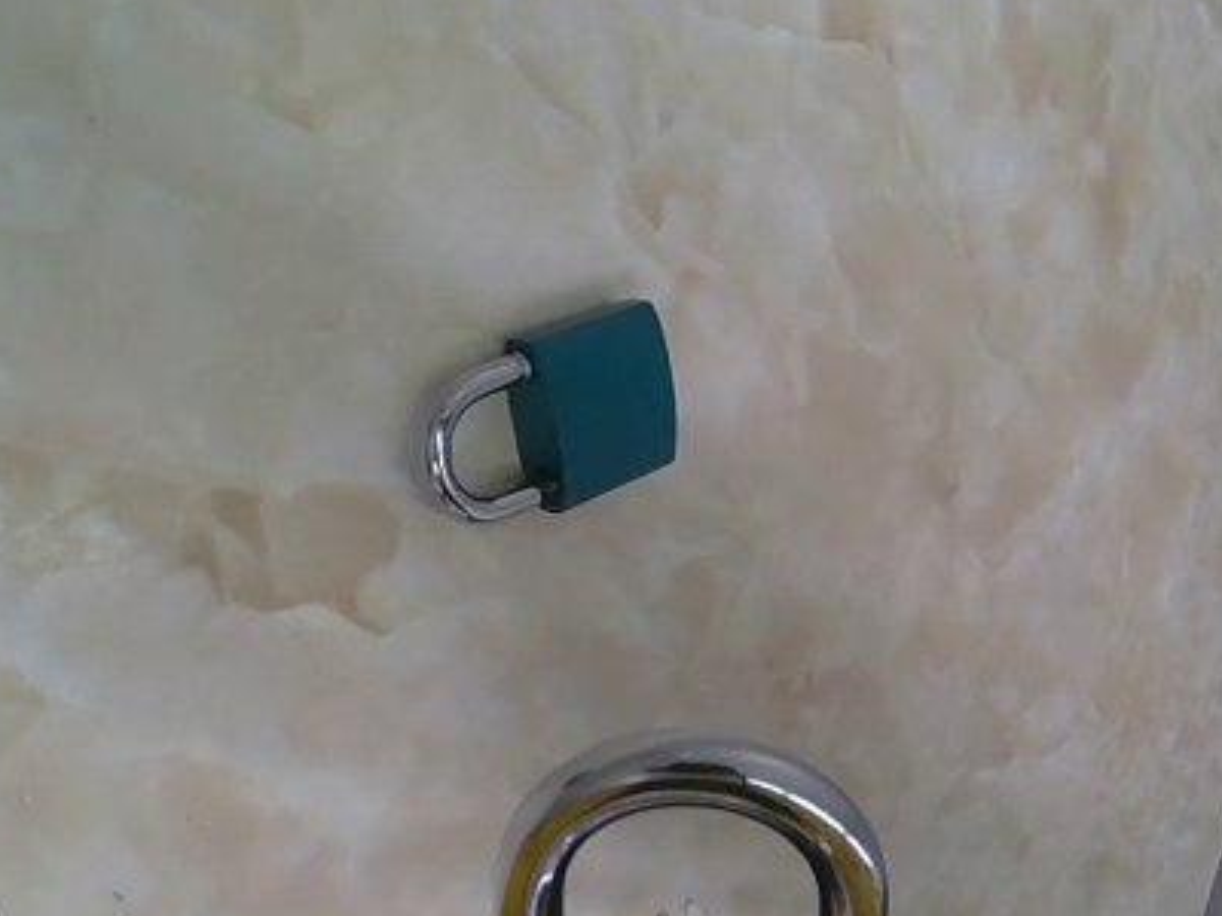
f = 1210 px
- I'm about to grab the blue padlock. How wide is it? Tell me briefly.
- 3.6 cm or so.
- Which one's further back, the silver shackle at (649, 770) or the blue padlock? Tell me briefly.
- I think the blue padlock.
